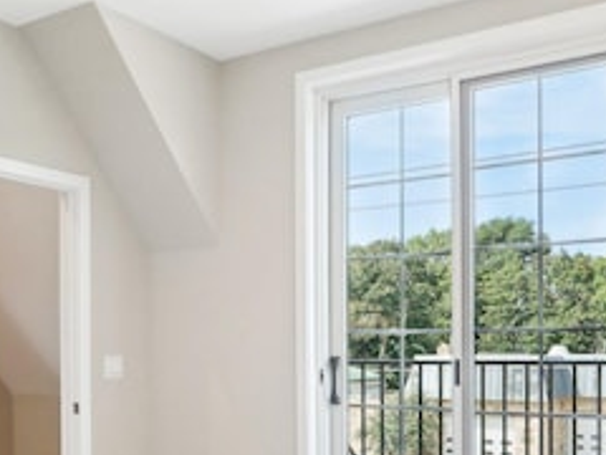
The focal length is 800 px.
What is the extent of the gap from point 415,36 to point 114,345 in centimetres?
219

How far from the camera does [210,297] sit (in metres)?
4.32

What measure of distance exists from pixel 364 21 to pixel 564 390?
76.9 inches

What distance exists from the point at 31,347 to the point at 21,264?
72cm

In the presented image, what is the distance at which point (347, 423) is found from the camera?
4.00 meters

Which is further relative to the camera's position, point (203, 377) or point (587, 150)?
point (203, 377)

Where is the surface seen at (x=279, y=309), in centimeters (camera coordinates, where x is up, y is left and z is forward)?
(-43, 12, 410)

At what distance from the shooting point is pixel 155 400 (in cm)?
446

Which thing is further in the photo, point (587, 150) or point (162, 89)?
point (162, 89)

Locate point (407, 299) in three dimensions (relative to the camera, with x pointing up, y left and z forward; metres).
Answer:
(-0.36, -0.52, 3.87)

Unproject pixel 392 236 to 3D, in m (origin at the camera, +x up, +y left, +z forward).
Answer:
(-0.06, -0.45, 3.97)

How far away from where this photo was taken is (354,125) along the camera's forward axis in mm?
4191

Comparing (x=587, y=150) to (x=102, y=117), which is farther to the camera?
(x=102, y=117)

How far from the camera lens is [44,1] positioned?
3.79 m

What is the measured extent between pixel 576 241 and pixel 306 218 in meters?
1.33

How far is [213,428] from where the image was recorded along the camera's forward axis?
4.22 meters

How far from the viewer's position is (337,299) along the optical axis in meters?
4.08

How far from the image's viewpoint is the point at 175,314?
4.44 meters

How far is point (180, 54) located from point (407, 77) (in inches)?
46.0

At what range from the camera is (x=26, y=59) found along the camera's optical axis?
405 centimetres

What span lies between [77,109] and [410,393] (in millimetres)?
2180
